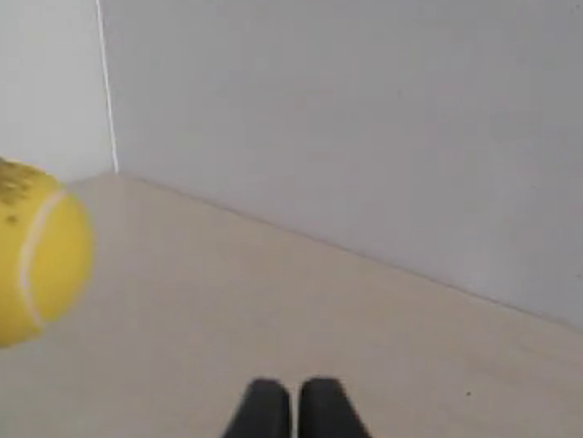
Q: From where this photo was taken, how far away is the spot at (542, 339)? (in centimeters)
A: That's 63.6 centimeters.
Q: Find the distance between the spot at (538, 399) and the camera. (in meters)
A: 0.554 meters.
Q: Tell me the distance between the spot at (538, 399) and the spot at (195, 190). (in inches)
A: Around 20.6 inches.
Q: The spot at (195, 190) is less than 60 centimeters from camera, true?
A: No.
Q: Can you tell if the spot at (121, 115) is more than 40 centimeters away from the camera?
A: Yes.
